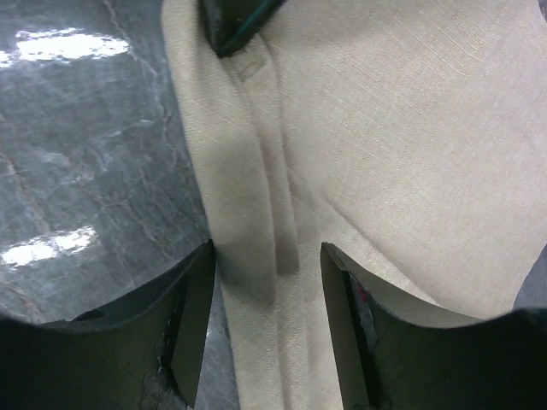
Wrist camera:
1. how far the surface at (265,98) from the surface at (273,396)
roughly 5.8 inches
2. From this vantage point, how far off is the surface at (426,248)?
roughly 8.4 inches
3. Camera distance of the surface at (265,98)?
roughly 5.7 inches
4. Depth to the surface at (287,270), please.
roughly 6.5 inches
